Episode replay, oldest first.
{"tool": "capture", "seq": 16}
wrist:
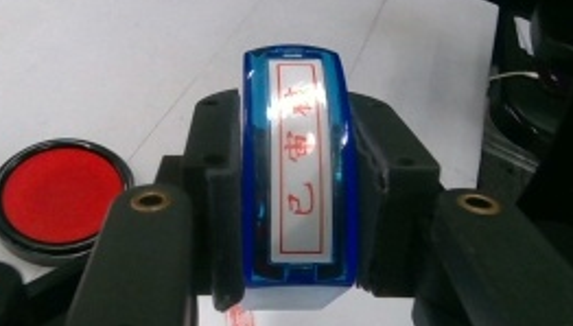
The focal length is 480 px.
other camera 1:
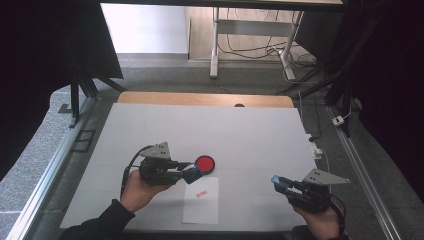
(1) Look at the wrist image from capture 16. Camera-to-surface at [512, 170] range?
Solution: 1062 millimeters
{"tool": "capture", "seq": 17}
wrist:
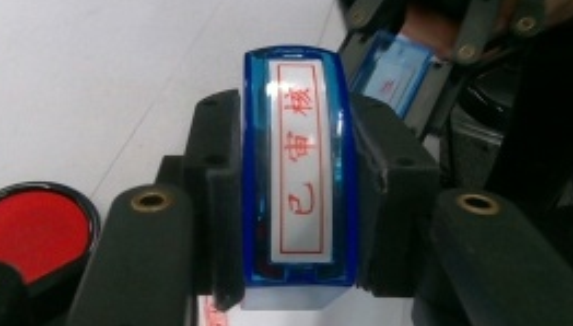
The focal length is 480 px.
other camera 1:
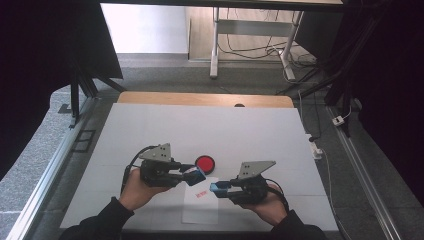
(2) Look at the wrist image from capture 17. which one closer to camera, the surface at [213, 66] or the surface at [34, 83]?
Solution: the surface at [34, 83]
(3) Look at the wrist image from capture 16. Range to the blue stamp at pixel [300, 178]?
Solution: 78 millimeters
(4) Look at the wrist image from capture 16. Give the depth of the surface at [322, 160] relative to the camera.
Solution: 80 millimeters
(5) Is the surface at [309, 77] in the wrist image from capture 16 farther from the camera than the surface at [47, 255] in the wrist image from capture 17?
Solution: no
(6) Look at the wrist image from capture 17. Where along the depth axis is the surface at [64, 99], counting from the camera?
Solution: 301 millimeters
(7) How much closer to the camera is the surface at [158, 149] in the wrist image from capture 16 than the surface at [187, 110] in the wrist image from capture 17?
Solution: 49 millimeters
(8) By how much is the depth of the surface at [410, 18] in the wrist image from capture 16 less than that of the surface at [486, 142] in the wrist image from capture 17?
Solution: 604 millimeters
